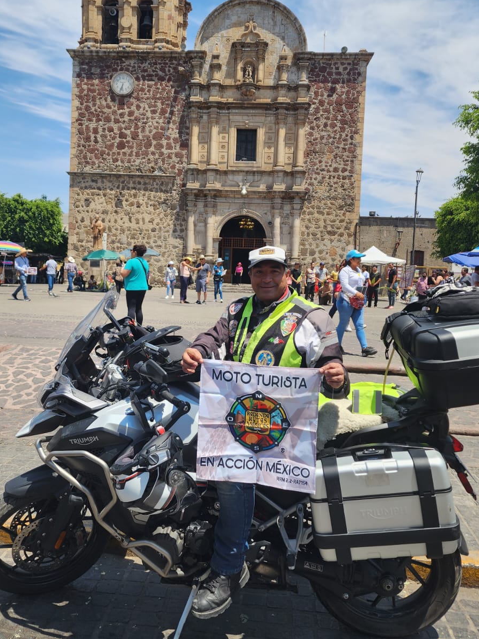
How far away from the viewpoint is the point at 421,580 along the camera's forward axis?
2.93 meters

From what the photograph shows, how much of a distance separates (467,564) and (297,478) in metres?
1.60

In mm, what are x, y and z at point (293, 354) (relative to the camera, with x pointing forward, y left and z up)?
(2629, -257, -163)

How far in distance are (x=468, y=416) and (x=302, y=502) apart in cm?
442

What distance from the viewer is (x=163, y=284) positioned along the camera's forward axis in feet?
90.7

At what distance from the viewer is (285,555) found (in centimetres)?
275

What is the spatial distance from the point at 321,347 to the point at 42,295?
1971cm

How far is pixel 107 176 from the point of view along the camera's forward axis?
26.9 metres

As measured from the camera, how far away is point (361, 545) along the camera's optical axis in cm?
257

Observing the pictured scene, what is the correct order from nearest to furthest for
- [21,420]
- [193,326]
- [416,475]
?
[416,475], [21,420], [193,326]

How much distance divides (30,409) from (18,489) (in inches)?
132

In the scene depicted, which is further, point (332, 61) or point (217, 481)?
point (332, 61)

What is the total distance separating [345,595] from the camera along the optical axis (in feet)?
8.99

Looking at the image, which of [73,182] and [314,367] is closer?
[314,367]

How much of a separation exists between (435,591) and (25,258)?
17.9 m

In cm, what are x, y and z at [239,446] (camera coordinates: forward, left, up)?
(255, 0, -58)

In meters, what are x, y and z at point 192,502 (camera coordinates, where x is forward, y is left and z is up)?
(2.70, 0.23, -0.89)

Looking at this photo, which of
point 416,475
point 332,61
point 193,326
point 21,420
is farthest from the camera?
point 332,61

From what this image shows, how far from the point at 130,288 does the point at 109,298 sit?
599 centimetres

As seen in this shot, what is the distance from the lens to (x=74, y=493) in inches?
110

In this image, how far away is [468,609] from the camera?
3201 mm

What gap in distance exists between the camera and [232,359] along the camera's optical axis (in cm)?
283

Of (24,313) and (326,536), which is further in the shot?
(24,313)
